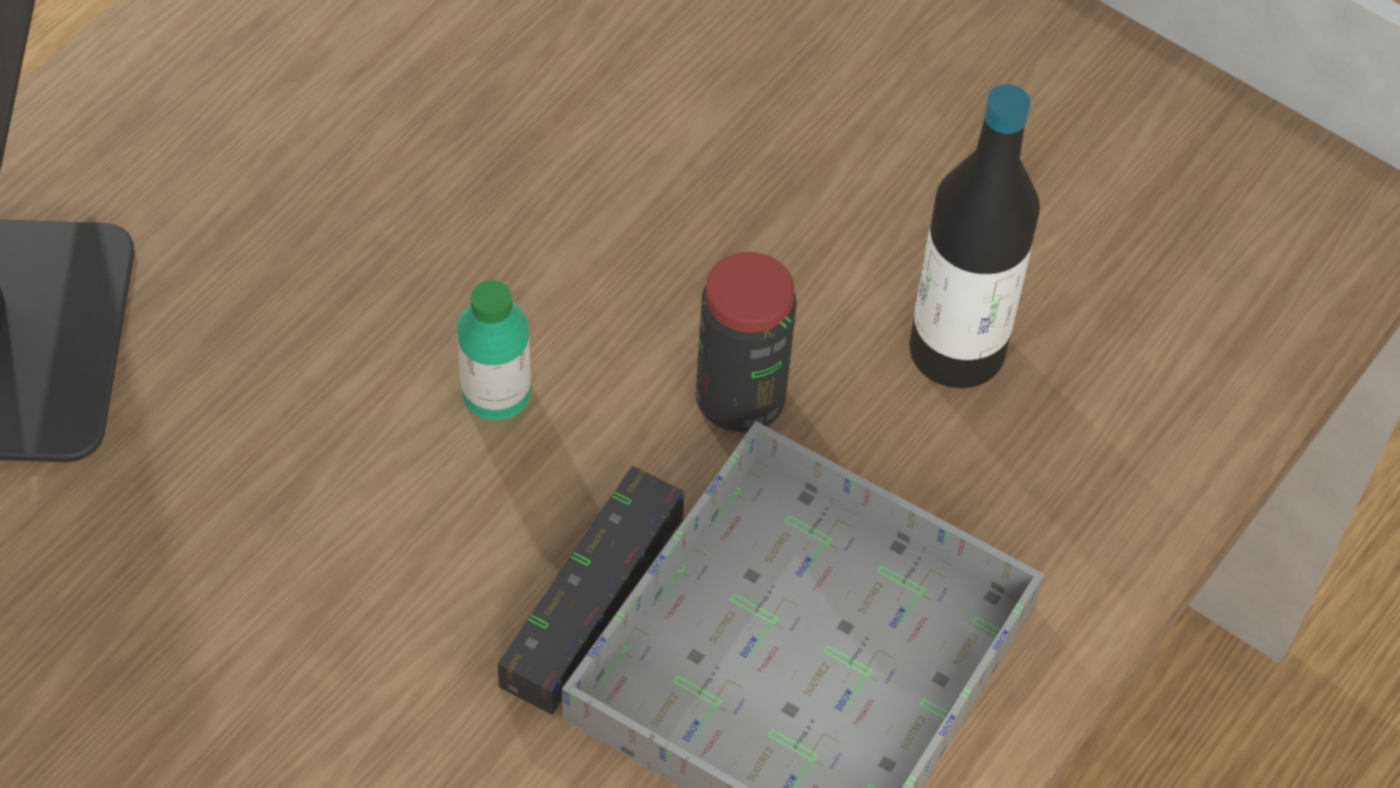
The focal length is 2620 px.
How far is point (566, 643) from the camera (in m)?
1.855
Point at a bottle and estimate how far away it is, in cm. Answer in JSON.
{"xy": [977, 252], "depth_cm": 188.5}
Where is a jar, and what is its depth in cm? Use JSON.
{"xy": [745, 341], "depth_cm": 189.3}
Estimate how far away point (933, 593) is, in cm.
192.7
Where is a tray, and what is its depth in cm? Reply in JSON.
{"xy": [801, 633], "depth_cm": 190.5}
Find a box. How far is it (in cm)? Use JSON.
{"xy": [591, 588], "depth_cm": 188.0}
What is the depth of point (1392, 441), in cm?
295.4
